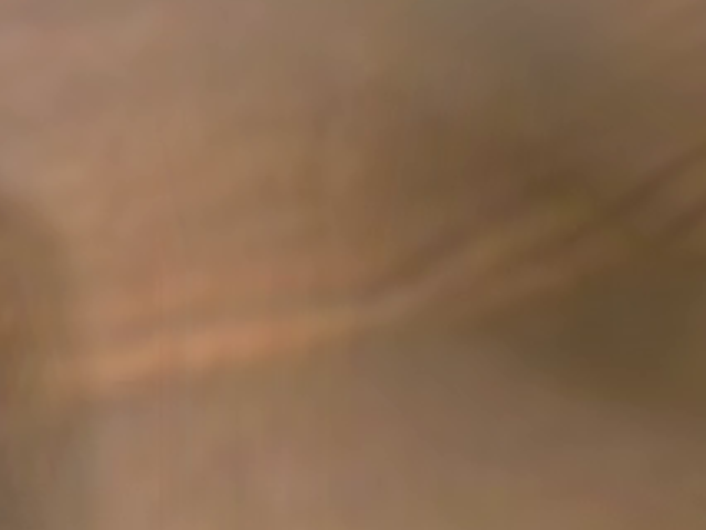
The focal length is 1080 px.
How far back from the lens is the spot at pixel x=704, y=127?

46.0 cm

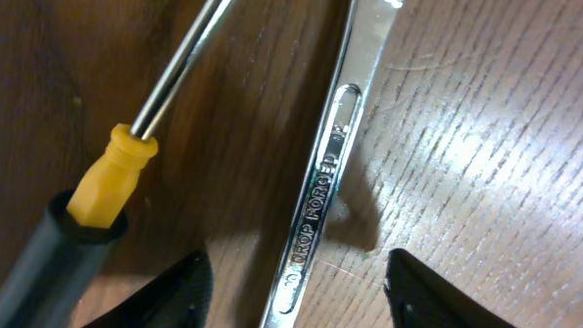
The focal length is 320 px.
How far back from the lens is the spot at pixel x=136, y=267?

9.8 cm

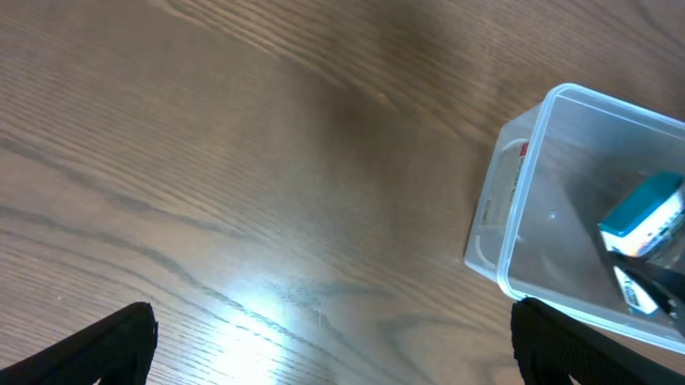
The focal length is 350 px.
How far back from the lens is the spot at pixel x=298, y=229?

35.7 cm

